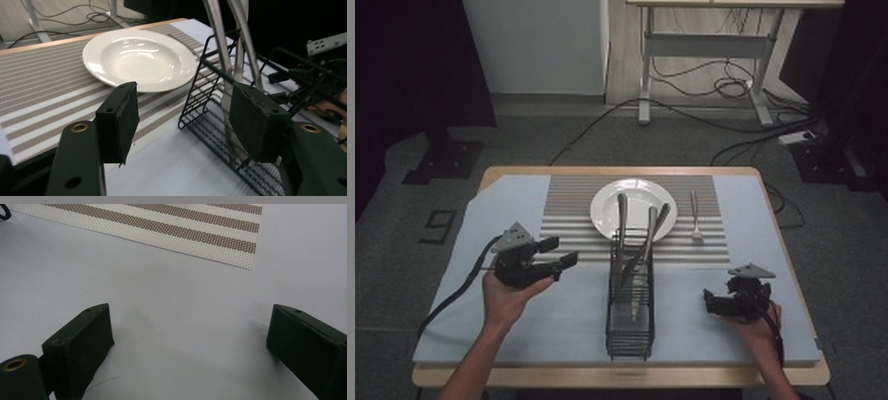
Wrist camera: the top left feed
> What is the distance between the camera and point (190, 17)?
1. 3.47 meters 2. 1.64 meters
2
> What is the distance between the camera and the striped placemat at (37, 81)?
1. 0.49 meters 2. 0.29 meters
2
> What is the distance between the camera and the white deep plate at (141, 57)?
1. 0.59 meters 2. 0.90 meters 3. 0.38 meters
3
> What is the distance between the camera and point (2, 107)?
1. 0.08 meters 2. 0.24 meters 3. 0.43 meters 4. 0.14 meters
2
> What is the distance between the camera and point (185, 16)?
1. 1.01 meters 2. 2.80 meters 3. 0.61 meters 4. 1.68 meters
4
